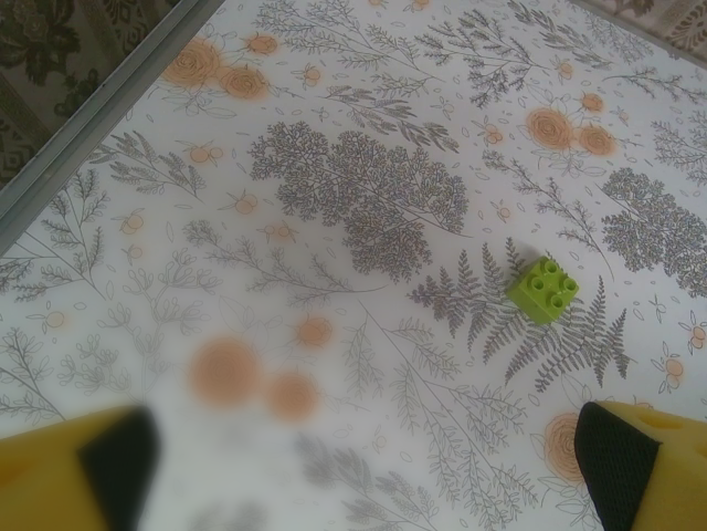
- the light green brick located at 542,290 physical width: 4 cm.
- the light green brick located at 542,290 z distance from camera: 27 cm.
